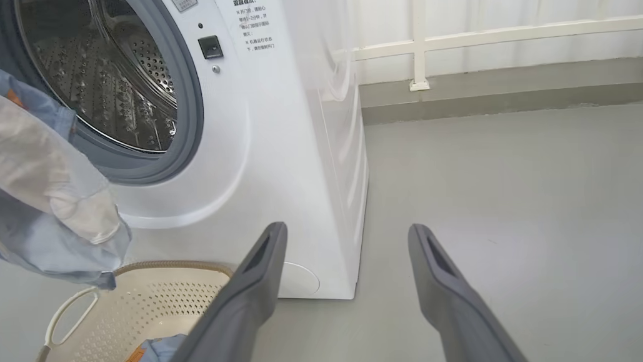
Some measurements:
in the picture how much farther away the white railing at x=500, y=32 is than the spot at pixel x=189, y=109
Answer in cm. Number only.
58.8
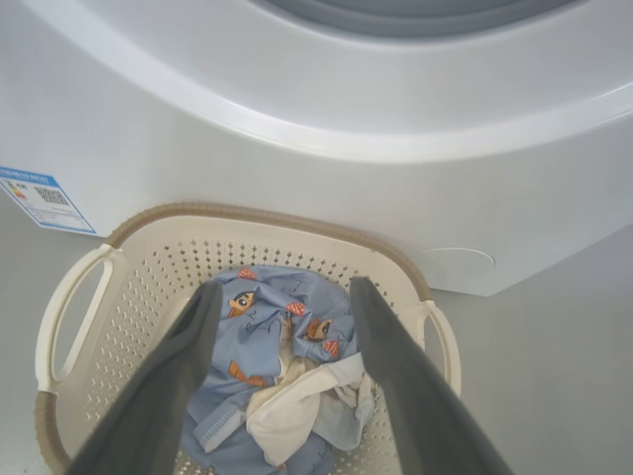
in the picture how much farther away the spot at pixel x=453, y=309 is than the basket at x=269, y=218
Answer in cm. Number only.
15.0
